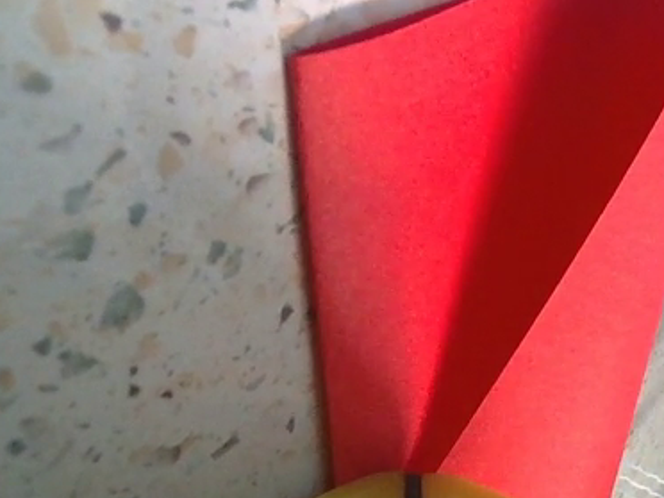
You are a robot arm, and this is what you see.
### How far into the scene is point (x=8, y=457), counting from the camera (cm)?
5.1 centimetres from the camera.

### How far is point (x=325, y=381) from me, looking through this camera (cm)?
Approximately 7.8 centimetres.

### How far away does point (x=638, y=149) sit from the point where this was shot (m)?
About 0.097 metres.

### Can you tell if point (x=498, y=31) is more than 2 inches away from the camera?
yes

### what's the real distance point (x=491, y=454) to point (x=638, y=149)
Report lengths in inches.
1.9 inches

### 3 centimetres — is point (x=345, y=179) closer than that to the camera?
no

